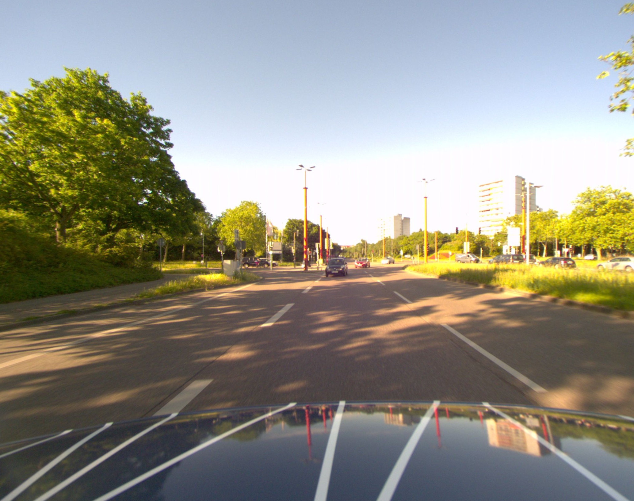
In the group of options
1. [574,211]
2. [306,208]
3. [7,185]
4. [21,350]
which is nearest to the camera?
[21,350]

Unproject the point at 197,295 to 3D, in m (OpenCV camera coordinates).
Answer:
(-5.83, 2.27, 14.42)

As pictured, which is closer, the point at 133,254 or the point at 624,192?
the point at 133,254

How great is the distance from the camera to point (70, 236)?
17.9m

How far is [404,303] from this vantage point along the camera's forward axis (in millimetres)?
9363

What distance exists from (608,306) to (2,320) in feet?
53.1

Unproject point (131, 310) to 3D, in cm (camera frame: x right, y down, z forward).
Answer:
(-665, 220, 1076)

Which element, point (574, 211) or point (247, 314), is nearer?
point (247, 314)

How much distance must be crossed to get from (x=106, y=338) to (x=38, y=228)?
21357 mm

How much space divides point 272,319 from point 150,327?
3165mm

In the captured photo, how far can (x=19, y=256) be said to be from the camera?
1255cm

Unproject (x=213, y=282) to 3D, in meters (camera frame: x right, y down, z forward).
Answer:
(-5.59, 1.80, 16.01)

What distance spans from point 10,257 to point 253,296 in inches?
357

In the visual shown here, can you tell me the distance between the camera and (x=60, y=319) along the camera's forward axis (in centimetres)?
895

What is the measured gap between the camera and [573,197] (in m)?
57.7

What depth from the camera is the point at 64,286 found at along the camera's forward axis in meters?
12.9

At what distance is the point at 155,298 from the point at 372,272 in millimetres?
18183

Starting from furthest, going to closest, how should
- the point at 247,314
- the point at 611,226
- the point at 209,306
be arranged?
1. the point at 611,226
2. the point at 209,306
3. the point at 247,314

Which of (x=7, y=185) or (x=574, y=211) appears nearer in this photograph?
(x=7, y=185)

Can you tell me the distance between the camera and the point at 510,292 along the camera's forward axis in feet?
31.0

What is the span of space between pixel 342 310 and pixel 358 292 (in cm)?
445

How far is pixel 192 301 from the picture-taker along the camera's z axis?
12.2m

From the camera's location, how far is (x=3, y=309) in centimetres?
1029
